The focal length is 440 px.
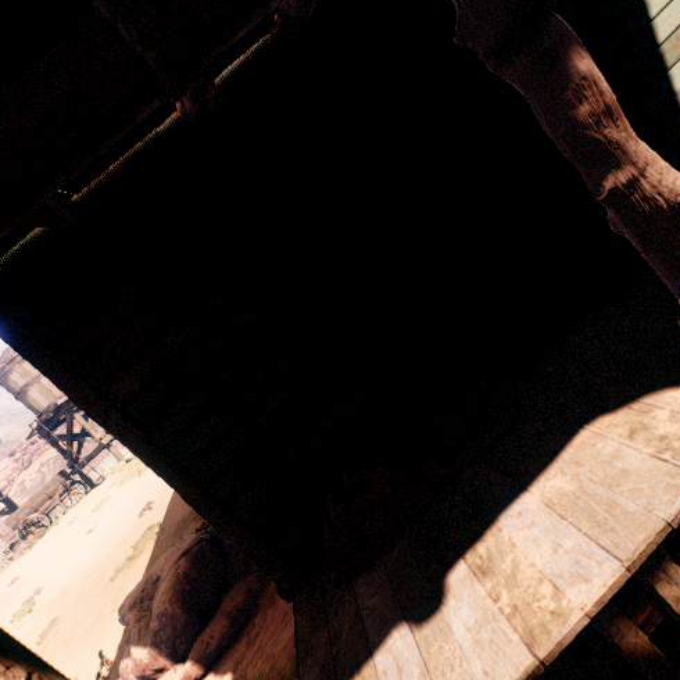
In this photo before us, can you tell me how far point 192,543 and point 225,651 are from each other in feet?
6.40

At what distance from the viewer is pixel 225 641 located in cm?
591

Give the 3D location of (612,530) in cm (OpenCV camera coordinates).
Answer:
(120, 83, 190)

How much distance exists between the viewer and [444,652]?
208 centimetres

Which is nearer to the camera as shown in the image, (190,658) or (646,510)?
(646,510)

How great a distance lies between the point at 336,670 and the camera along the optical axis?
8.39ft

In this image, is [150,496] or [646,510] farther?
[150,496]

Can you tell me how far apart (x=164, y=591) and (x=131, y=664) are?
40.8 inches

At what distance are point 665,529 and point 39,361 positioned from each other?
378 centimetres

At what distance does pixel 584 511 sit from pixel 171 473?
2763 millimetres

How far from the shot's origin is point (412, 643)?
227 centimetres

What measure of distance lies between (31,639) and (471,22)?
14.6 meters

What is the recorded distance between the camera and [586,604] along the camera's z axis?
1757mm

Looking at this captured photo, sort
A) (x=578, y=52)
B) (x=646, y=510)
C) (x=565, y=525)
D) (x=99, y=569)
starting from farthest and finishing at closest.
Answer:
(x=99, y=569), (x=565, y=525), (x=646, y=510), (x=578, y=52)

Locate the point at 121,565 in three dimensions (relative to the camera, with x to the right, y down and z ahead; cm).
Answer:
(-524, 543, 1133)

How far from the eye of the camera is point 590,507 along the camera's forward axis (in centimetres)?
207

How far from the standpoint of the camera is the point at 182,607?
6.31 meters

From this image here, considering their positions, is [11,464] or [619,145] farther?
[11,464]

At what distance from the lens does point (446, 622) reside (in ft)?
7.25

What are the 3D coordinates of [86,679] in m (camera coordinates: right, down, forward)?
(-4.32, 5.83, 8.16)

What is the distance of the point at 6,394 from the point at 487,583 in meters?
94.7

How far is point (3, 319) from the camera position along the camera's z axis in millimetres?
3190

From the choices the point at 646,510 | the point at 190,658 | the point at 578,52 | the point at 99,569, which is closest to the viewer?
the point at 578,52
